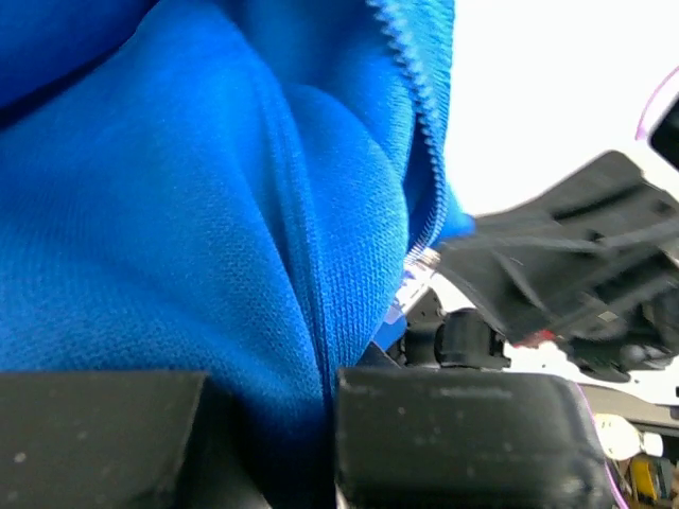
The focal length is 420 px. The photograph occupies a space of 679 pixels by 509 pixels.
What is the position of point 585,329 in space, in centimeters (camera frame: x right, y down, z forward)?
(13.3, 3.7, 21.7)

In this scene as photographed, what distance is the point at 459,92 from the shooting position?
2.170 feet

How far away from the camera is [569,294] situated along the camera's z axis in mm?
206

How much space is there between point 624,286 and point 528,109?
0.50m

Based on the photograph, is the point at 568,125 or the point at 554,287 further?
the point at 568,125

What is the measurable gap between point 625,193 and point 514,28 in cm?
47.8

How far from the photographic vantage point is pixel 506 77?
24.01 inches

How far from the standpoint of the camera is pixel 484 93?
0.64m

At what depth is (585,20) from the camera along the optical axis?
0.53m

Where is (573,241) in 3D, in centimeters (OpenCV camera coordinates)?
(11.4, -0.9, 19.7)

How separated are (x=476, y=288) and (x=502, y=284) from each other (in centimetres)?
1.4

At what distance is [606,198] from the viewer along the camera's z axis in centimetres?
21.3

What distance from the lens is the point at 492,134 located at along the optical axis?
25.88 inches

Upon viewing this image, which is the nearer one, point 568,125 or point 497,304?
point 497,304

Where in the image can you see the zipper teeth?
(424, 118)

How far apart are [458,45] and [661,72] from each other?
0.27 metres

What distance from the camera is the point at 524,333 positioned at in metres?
0.22

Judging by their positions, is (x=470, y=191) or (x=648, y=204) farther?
(x=470, y=191)
